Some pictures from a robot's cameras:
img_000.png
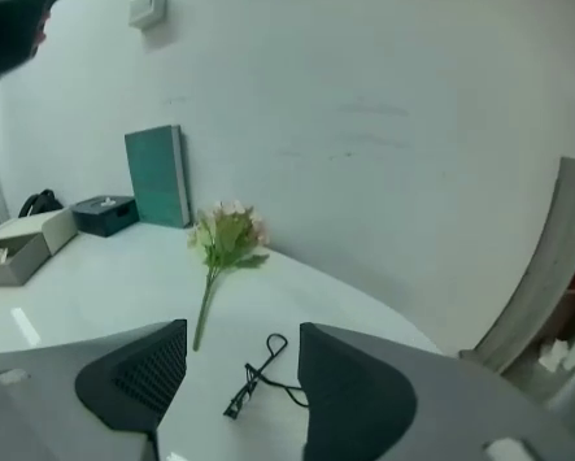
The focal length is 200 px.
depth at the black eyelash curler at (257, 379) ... 6.4 inches
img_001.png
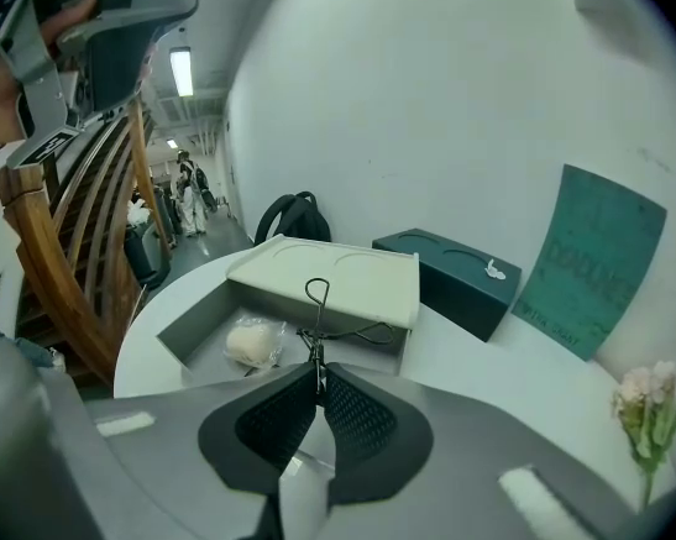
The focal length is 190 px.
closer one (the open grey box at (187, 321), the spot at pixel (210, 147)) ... the open grey box at (187, 321)
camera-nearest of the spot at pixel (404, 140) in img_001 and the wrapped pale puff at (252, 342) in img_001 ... the wrapped pale puff at (252, 342) in img_001
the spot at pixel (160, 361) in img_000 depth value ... 2.4 inches
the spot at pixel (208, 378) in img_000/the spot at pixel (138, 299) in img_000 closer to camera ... the spot at pixel (208, 378) in img_000
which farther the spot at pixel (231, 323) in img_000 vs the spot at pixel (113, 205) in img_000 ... the spot at pixel (113, 205) in img_000
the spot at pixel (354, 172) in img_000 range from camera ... 14.3 inches
